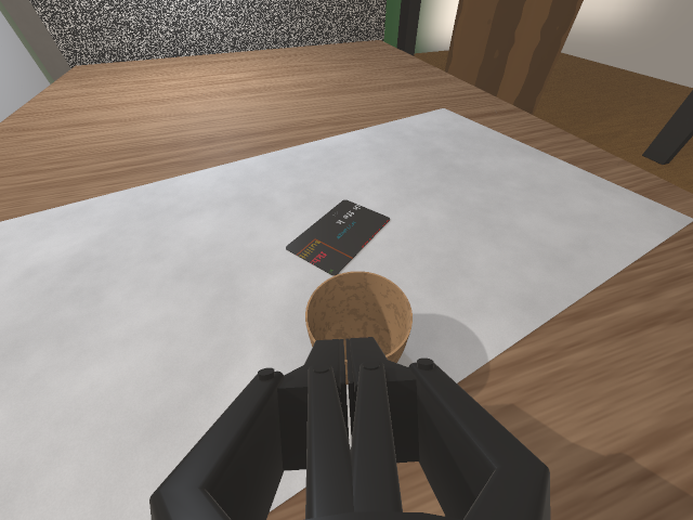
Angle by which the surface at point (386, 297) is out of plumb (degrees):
3 deg
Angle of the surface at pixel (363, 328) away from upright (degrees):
90 deg
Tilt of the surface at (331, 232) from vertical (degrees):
90 deg
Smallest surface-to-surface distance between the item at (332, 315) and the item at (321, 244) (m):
0.039 m
